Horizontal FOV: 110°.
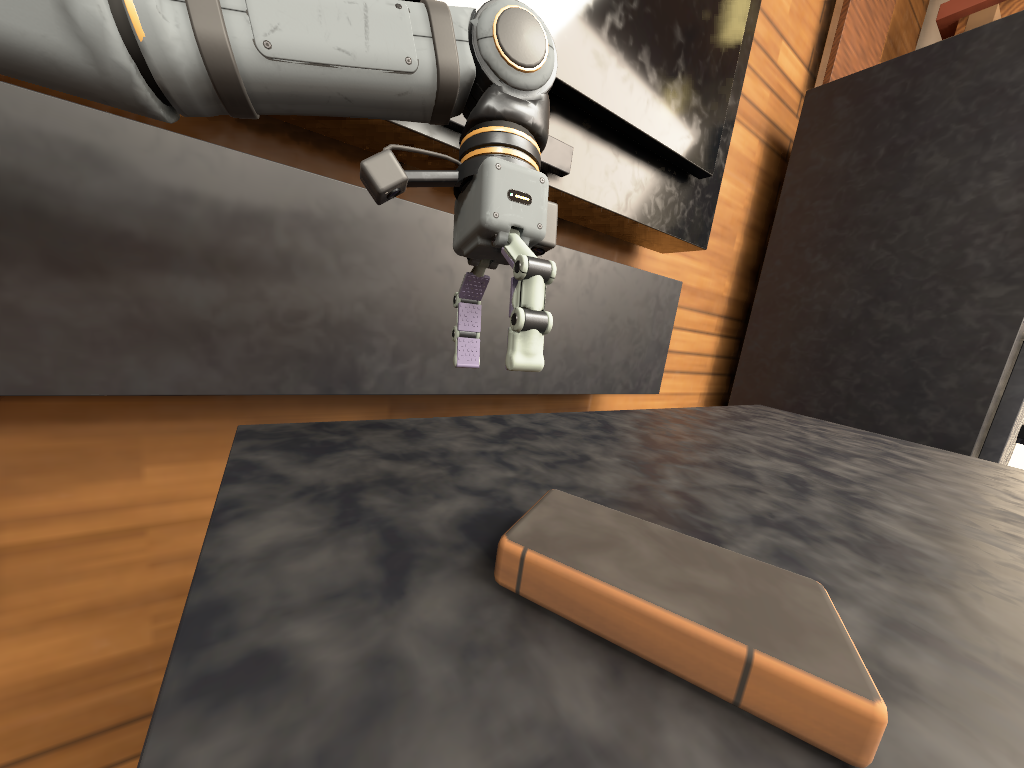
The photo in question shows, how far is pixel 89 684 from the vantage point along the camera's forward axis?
55.1 centimetres

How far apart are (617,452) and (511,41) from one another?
39.6 cm

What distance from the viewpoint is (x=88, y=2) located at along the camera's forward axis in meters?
0.170

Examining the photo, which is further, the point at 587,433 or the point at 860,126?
the point at 860,126

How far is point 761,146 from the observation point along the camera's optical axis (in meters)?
1.164

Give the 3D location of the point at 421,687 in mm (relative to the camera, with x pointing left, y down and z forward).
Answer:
(35, 118, 139)

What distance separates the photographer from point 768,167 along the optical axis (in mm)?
1212

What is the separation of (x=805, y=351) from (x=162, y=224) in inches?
54.73

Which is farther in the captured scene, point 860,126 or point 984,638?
point 860,126

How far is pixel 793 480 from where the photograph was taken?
1.405ft

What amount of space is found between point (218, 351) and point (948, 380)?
4.587ft

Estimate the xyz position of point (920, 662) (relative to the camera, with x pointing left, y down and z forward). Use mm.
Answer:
(-209, 143, 184)

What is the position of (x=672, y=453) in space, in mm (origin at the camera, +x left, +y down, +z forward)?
(-209, 91, 468)

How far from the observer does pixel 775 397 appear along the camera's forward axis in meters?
1.106

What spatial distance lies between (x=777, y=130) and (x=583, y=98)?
1.096 metres

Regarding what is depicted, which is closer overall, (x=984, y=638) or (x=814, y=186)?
(x=984, y=638)

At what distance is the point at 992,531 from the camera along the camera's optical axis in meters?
0.359

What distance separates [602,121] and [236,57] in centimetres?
55.4

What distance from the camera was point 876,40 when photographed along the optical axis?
49.21 inches

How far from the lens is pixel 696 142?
0.681m

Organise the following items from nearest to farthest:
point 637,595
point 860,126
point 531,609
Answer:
point 637,595 < point 531,609 < point 860,126

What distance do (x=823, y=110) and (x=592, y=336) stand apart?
1037mm

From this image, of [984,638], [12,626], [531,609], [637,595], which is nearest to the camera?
[637,595]
